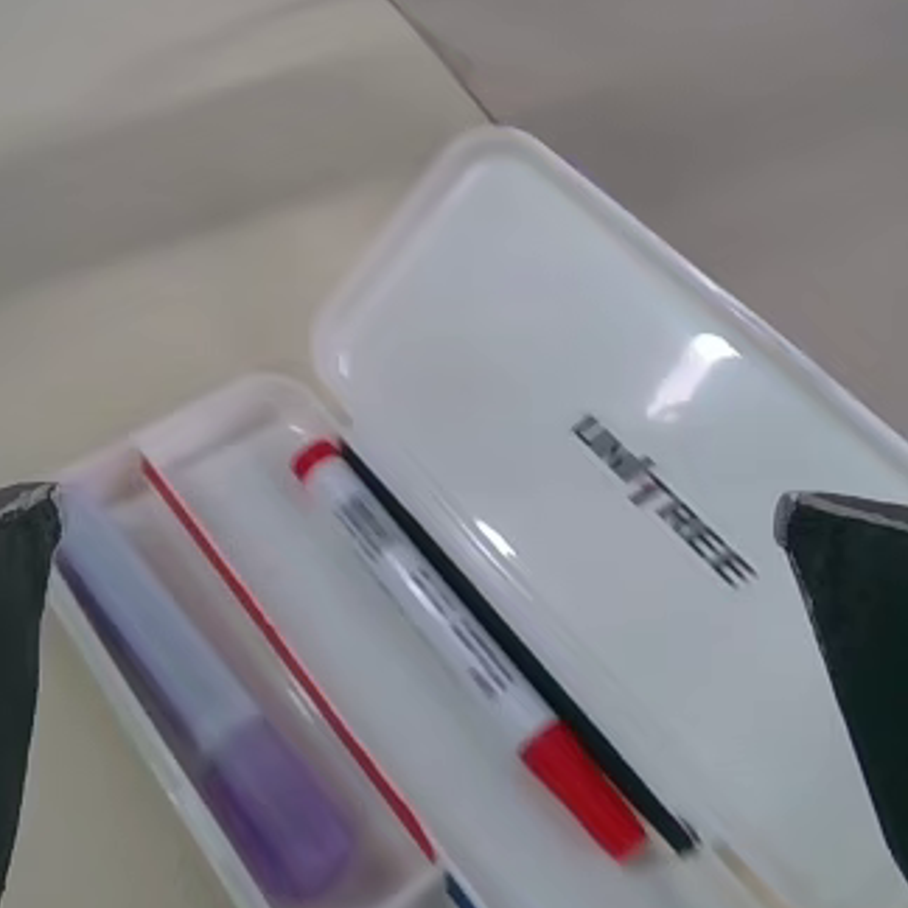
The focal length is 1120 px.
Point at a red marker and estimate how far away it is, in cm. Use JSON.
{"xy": [550, 749], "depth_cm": 25.1}
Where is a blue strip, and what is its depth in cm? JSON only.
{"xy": [455, 892], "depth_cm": 23.5}
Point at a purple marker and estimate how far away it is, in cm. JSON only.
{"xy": [262, 791], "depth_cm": 23.9}
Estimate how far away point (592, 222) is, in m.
0.278
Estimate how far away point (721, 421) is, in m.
0.255
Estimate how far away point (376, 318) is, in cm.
31.2
